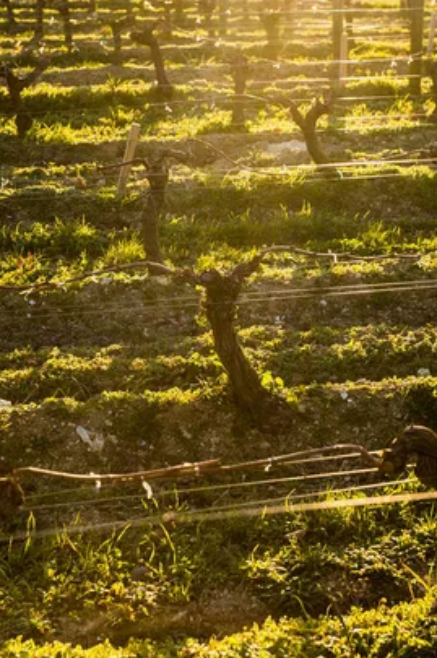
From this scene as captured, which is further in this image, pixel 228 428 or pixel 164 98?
pixel 164 98

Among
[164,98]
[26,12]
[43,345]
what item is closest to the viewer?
[43,345]

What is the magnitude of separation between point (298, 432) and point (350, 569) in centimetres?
134

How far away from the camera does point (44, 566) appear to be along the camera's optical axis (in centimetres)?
621

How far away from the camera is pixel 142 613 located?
5.87 meters

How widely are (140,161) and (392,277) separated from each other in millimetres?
2425

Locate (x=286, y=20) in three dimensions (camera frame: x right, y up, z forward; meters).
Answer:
(1.79, 8.09, 29.37)

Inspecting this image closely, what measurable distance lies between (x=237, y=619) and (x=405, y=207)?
693 cm

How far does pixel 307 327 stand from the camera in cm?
907

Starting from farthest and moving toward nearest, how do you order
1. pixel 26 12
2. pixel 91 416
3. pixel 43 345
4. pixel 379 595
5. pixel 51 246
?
pixel 26 12 → pixel 51 246 → pixel 43 345 → pixel 91 416 → pixel 379 595

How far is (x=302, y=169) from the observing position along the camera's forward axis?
12.4 metres

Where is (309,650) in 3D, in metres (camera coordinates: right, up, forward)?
(0.43, -1.51, 5.32)

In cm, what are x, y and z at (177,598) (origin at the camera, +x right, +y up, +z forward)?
(-21, -142, 597)

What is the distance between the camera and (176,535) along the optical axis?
21.5ft

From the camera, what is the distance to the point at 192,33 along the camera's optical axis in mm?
24135

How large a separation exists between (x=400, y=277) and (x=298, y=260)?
3.22 feet

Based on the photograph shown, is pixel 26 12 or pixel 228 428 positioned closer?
pixel 228 428

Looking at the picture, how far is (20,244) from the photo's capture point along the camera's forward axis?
10.7m

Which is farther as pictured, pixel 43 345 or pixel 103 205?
pixel 103 205

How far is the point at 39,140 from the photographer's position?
46.2 ft

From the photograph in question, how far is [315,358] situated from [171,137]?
21.5 feet

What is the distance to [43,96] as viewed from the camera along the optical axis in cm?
1623

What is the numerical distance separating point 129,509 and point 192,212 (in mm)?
5221
